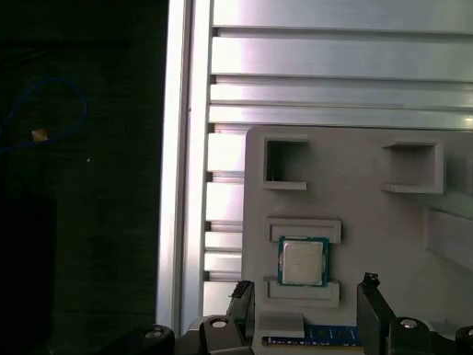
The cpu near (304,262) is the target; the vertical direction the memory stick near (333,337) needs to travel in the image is up.
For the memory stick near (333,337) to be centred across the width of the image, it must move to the left.
